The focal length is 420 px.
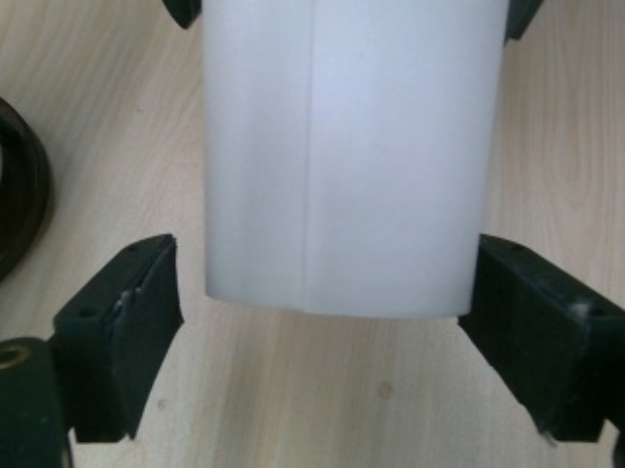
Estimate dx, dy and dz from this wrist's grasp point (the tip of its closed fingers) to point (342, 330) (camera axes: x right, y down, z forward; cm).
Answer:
(1.0, 3.2, 5.6)

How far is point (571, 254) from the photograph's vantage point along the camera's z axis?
19.6cm

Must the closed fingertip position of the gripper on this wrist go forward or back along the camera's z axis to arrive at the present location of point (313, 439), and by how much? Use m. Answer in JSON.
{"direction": "forward", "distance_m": 0.041}

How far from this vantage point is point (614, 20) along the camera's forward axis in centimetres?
25.5

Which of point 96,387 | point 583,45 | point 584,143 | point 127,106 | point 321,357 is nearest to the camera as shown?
point 96,387

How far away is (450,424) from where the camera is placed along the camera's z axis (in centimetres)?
16.4

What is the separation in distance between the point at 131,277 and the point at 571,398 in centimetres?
7.7

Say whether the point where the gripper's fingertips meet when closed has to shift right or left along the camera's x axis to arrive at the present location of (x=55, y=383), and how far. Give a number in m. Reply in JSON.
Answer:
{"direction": "left", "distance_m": 0.036}

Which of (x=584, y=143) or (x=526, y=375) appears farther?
(x=584, y=143)

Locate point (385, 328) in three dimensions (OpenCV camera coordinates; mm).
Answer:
(29, 38, 172)

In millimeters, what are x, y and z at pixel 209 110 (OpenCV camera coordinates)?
(-20, -24, 81)

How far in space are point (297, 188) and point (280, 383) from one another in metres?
0.108

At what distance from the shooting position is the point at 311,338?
16.6 cm

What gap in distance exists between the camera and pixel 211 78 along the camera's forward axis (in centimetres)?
8.0

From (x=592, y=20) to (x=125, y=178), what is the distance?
270 mm

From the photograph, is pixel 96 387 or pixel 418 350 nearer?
pixel 96 387

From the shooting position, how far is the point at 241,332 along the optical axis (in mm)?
163

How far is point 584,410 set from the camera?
0.236 ft

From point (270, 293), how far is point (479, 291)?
46 mm

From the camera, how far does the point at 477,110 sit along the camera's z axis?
0.066 metres

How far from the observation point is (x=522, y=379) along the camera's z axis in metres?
0.080

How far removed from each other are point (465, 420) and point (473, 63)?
0.144 m

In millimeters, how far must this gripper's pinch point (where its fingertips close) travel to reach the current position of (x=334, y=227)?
40

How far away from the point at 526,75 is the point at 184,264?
0.200 meters

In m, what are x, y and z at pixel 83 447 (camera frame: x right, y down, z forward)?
(-0.077, 0.072, 0.135)

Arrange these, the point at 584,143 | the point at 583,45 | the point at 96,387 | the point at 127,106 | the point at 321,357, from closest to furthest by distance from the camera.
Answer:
the point at 96,387 < the point at 321,357 < the point at 127,106 < the point at 584,143 < the point at 583,45

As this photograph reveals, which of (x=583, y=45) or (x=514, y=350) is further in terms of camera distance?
(x=583, y=45)
